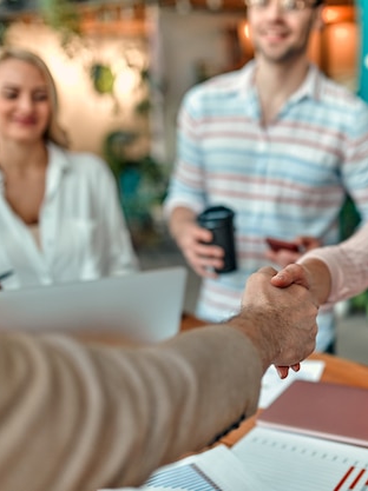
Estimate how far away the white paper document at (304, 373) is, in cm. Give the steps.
Edge pixels: (259, 397), (324, 363)
True span ≈ 20.0 cm
Span in the image = √((324 − 259)² + (397 − 363)²) = 73 px
Focal length ≈ 670 px
Depth = focal length × true span / span in the image = 670 × 20.0 / 73 = 183.6 cm
